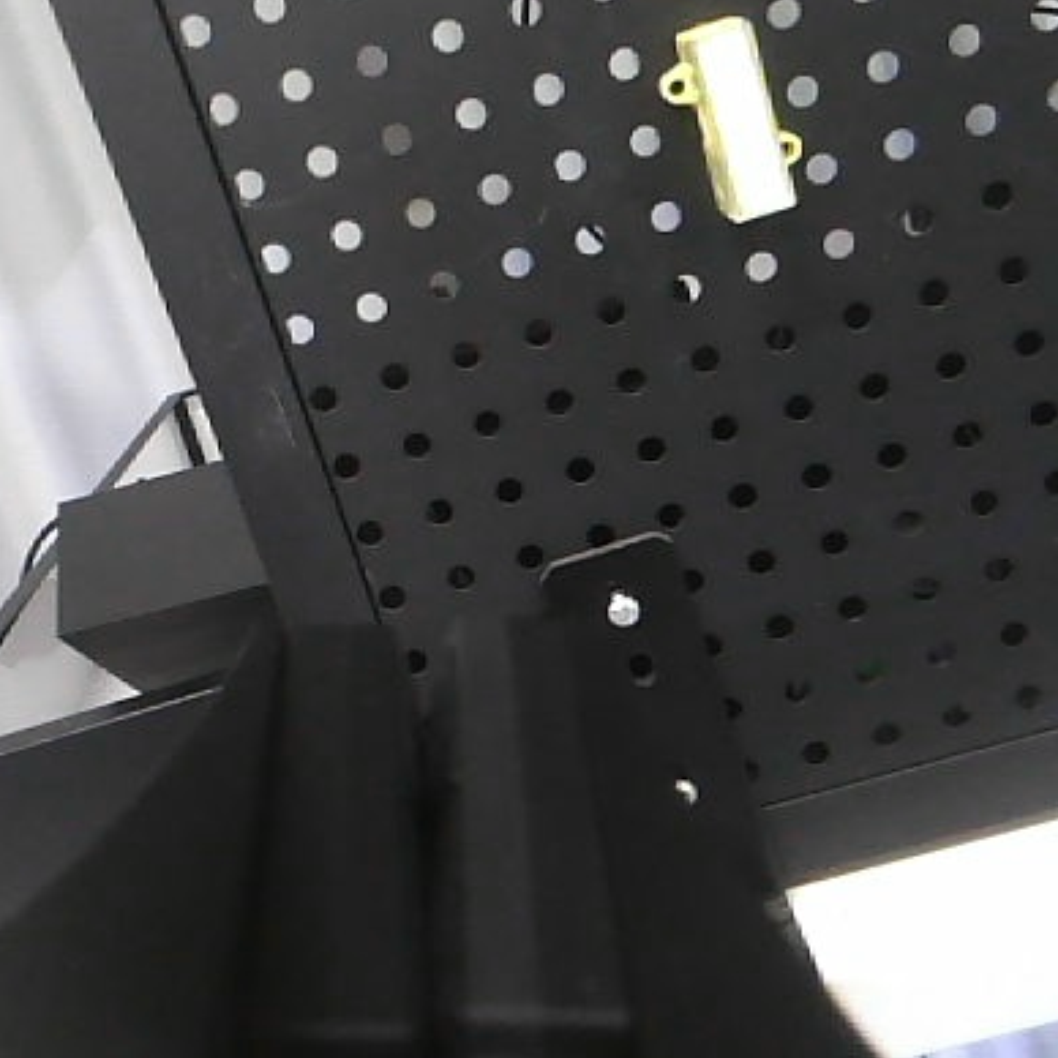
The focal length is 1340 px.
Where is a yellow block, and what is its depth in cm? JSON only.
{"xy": [734, 121], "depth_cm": 25.2}
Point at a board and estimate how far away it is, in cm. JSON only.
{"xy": [1002, 454], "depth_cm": 28.4}
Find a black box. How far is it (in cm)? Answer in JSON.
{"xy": [151, 565], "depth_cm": 35.0}
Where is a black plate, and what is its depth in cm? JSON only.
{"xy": [639, 677], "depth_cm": 29.7}
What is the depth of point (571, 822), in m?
0.08
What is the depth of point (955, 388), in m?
0.28
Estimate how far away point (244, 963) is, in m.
0.07
